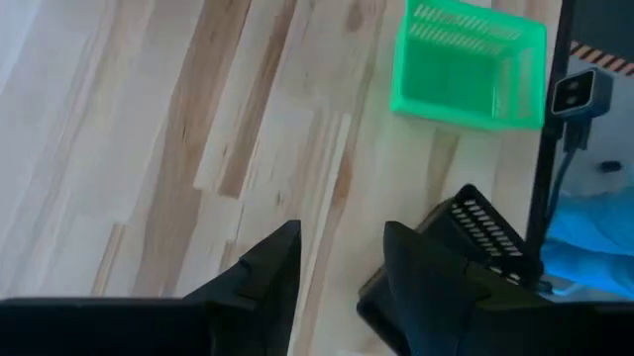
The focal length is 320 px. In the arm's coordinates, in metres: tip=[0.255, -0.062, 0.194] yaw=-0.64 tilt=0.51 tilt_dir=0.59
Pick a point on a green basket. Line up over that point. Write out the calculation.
Green basket: at (470, 79)
Going straight down, the gripper lands at: (291, 228)
Offset right in the picture ~ 0.202 m
Offset up in the picture ~ 0.167 m
Picture right, in the arm's axes = (cos(yaw), sin(yaw)) = (cos(-0.64), sin(-0.64)) = (0.802, -0.597)
Picture up, in the arm's axes = (-sin(yaw), cos(yaw)) = (0.597, 0.802)
Move = offset right * picture right + offset up * picture up = 0.202 * (0.802, -0.597) + 0.167 * (0.597, 0.802) = (0.262, 0.013) m
New position = tip + move = (0.255, -0.062) + (0.262, 0.013) = (0.517, -0.049) m
Distance to move = sqrt(0.262**2 + 0.013**2) = 0.262 m
Lined up to begin with (within 0.02 m)? 0.262 >= 0.02, so no
